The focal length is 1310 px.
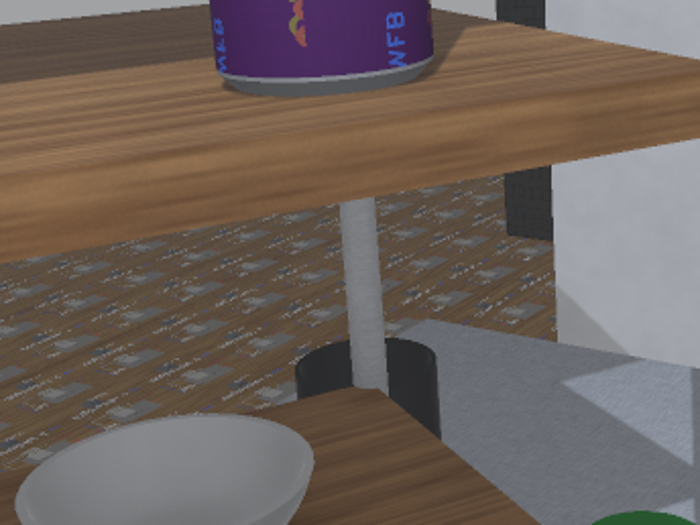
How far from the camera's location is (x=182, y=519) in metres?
0.464

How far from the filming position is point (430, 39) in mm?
313

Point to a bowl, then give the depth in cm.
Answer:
(167, 499), 47.4 cm

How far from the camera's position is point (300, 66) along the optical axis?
296 mm

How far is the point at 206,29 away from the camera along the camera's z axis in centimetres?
43.0

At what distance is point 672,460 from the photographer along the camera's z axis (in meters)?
0.876
